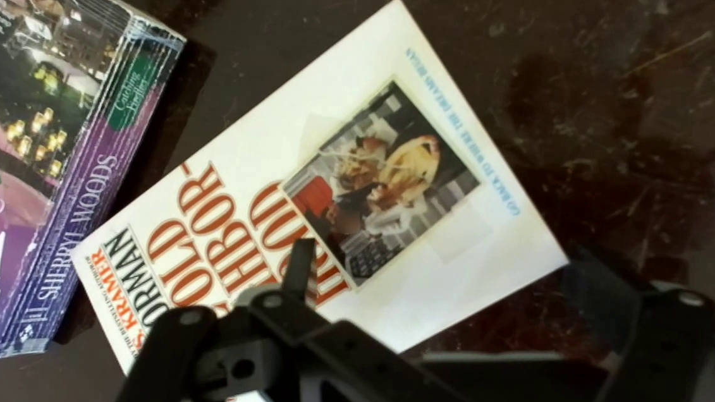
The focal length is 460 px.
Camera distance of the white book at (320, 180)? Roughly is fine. approximately 0.19 m
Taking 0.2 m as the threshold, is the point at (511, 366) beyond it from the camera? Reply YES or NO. NO
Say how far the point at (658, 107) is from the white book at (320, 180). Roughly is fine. approximately 0.12 m
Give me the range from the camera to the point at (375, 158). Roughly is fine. approximately 0.18 m
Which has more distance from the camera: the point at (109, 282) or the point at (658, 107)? the point at (109, 282)
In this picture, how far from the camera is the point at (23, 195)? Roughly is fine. approximately 0.20 m
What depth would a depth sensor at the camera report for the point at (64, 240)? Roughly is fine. approximately 0.21 m
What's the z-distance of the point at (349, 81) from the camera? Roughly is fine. approximately 0.18 m
